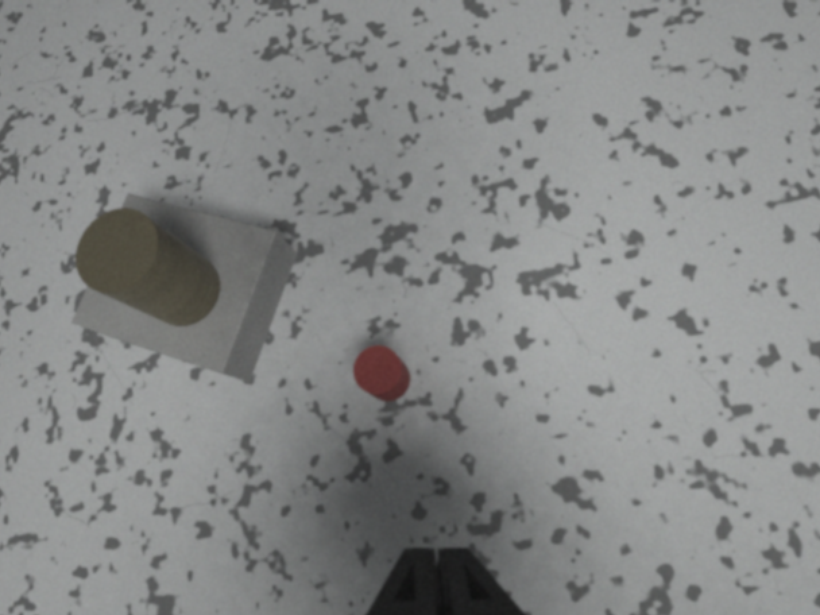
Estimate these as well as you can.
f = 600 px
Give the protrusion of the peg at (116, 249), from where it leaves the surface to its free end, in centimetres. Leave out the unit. 4.1
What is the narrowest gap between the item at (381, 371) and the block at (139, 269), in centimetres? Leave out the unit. 4.3
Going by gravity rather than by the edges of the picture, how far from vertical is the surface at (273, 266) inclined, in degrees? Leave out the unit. 0
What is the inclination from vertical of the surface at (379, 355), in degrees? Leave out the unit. 90
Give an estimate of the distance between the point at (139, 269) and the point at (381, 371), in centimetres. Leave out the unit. 8.1
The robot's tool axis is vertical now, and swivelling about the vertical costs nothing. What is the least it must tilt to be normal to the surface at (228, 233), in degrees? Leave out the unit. 0
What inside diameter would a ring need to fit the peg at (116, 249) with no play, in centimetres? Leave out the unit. 2.7
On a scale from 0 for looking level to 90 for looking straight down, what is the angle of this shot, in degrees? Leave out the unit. 72
